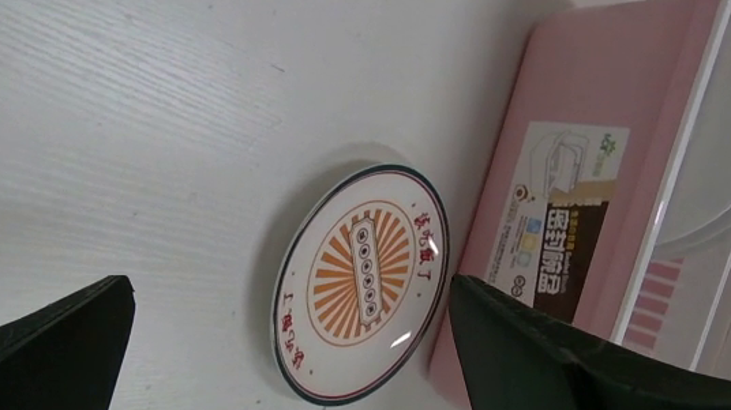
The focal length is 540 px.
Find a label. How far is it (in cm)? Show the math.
Pixel: (559, 194)
Edges: (507, 196), (602, 226)
Span in the image = √((602 − 507)² + (226 − 196)²) = 100 px
Actual span ≈ 7.8 cm
Distance from the camera = focal length × actual span ÷ span in the image = 540 × 7.8 ÷ 100 = 42.1 cm
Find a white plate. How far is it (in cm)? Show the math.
Pixel: (363, 274)
Edges: (304, 398), (417, 172)
Span in the image = √((417 − 304)² + (398 − 172)²) = 253 px
Actual span ≈ 17.7 cm
Distance from the camera = focal length × actual span ÷ span in the image = 540 × 17.7 ÷ 253 = 37.8 cm
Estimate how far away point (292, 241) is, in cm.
32.0
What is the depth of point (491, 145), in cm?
47.1
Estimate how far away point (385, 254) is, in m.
0.401
